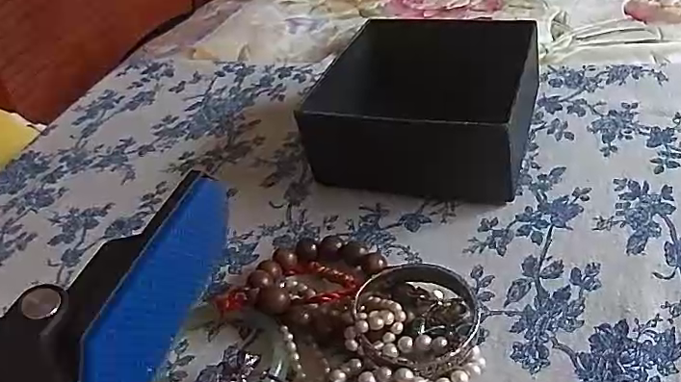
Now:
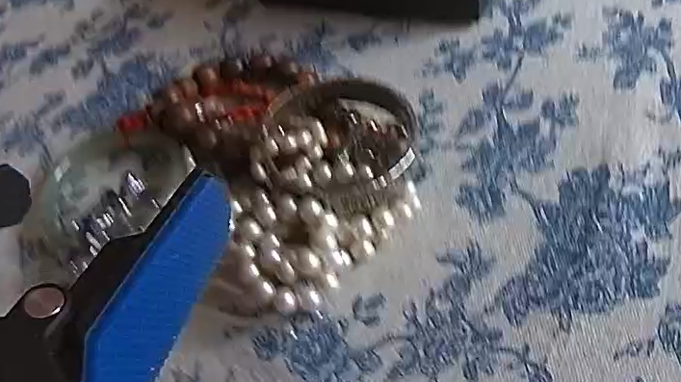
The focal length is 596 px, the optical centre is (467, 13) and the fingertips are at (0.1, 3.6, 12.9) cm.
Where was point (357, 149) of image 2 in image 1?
[429, 321]
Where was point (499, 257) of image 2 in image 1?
out of view
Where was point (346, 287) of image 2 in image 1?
out of view
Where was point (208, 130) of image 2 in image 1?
[301, 310]
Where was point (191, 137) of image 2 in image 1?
[285, 315]
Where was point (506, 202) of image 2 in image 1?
[549, 355]
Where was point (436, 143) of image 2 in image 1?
[489, 311]
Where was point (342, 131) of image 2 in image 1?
[414, 307]
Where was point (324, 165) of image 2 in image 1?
[405, 336]
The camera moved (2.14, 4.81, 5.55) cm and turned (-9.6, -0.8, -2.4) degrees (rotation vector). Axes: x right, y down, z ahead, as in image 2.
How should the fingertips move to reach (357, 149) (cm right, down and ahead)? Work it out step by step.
Same point in image 1: (429, 321)
Lens distortion: noticeable, but triangulation still works here
Corrected for the turn = (429, 321) rotated by (9.6, 0.8, 2.4) degrees = (430, 202)
Parallax in x = 430 - 357 = 73 px
Pixels from centre = 430 - 467 = -37 px
Depth = (focal length · move right - pixels from centre · move ahead) / parallax = (596 · 2.14 - (-37) · 5.55) / 73 = (1275.44 - (-205.35)) / 73 = 1480.79 / 73 = 20.3 cm
Right of the camera ≈ -3.9 cm
Down from the camera ≈ 4.8 cm
From the fingertips = (right, down, depth) - fingertips = (-3.9, 4.8, 20.3) - (0.1, 3.6, 12.9) = (-4.0, 1.2, 7.4) cm
Between the fingers? no
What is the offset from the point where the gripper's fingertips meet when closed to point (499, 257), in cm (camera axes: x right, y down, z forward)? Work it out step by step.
Same point in image 1: out of view, so can't triangulate
Depth ≈ 18.0 cm
Right of the camera ≈ 1.0 cm
Down from the camera ≈ 7.8 cm
From the fingertips = (right, down, depth) - fingertips = (1.0, 7.8, 18.0) - (0.1, 3.6, 12.9) = (0.9, 4.2, 5.1) cm
Between the fingers? no
